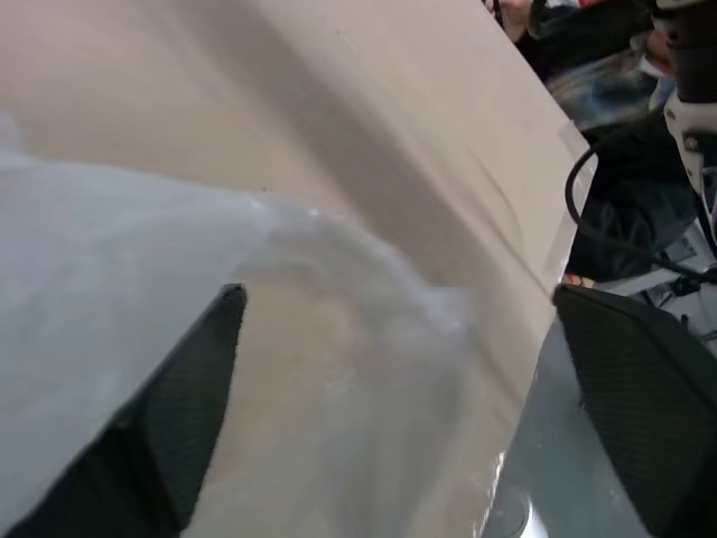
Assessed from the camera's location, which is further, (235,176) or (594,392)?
(235,176)

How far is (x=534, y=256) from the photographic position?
0.297 metres

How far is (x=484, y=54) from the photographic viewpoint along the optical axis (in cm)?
41.8

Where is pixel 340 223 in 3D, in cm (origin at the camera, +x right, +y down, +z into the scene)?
(-0.8, -2.1, 19.2)

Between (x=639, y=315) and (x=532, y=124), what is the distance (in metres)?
0.383

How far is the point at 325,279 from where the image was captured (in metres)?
0.173

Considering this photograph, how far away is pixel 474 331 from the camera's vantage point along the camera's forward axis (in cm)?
21.9

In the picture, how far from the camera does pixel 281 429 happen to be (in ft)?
0.451

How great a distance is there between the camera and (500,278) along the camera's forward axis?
257mm

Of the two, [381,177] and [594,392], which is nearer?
[594,392]

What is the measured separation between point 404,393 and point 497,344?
76 mm

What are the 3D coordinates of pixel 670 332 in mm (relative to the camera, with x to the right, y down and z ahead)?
(50, 10, 71)

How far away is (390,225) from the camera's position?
0.214m

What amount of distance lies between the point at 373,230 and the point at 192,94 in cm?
9.4

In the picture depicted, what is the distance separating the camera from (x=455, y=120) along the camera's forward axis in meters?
0.310

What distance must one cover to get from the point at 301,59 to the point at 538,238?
0.195m

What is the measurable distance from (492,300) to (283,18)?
0.188 m

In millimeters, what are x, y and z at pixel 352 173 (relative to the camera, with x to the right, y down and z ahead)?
(-3, -48, 214)

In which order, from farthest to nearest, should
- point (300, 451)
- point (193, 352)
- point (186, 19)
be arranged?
point (186, 19) > point (300, 451) > point (193, 352)

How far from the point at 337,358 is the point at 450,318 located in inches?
2.85

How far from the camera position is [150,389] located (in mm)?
65

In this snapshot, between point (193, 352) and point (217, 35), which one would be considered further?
point (217, 35)

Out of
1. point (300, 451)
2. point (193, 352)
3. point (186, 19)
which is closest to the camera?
point (193, 352)
